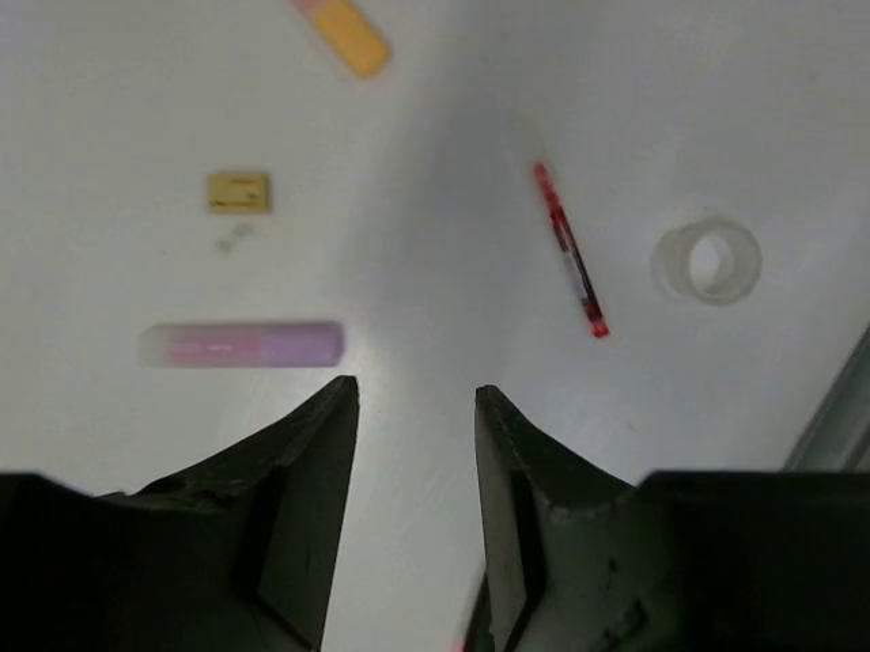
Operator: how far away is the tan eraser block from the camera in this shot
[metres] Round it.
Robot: 0.31 m.
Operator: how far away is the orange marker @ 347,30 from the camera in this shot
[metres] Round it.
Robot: 0.29 m.
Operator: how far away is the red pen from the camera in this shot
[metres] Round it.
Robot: 0.33 m.
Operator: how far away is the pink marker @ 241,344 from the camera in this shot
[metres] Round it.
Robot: 0.33 m.
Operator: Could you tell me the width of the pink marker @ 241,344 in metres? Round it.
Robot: 0.03 m.
